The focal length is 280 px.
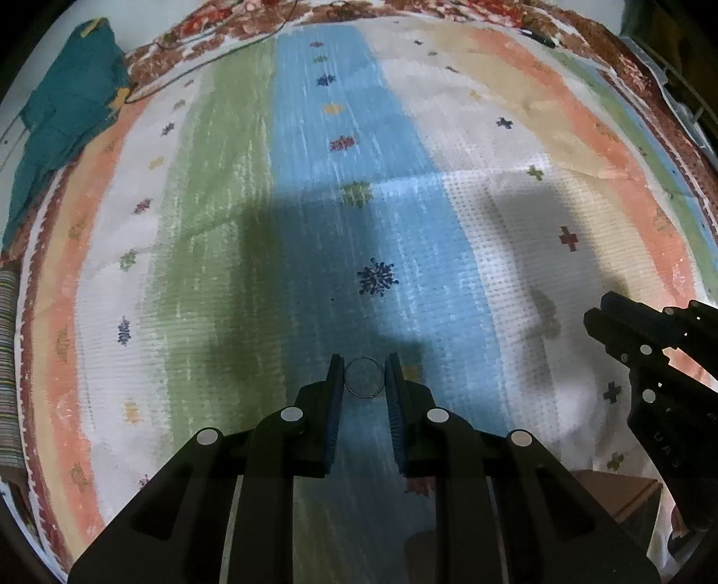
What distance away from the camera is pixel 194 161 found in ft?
0.62

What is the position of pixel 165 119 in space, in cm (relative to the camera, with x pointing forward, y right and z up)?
(21.9, -24.3, 21.7)

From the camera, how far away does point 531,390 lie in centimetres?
13.0

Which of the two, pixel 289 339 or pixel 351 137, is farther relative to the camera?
pixel 351 137

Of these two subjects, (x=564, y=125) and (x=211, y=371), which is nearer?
(x=211, y=371)

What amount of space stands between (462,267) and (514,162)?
0.353 ft

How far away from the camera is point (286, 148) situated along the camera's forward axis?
7.35 inches

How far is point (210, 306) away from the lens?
149 mm

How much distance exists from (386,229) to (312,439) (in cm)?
12.5

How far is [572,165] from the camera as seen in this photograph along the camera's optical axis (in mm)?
172

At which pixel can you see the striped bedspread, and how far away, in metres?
(404, 202), 0.165 metres

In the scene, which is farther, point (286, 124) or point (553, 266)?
point (286, 124)

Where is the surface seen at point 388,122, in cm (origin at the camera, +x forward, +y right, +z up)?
(19.0, 2.0, 13.9)

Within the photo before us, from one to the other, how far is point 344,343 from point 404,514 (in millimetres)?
103

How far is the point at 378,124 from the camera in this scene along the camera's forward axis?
190mm

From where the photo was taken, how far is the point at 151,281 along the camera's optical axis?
0.15 meters

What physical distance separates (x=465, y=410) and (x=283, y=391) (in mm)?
96

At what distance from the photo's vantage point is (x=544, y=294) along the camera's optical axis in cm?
14.4

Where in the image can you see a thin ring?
(364, 376)
